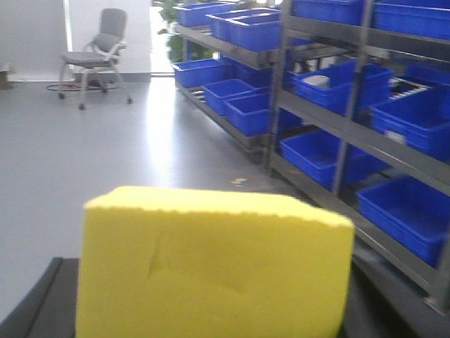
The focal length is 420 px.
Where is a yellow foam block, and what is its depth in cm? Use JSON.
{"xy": [210, 289], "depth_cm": 8.2}
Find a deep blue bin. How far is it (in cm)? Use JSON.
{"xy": [438, 13], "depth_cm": 143.1}
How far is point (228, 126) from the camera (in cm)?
290.2
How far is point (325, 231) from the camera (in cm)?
7.9
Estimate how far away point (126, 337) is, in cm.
8.1
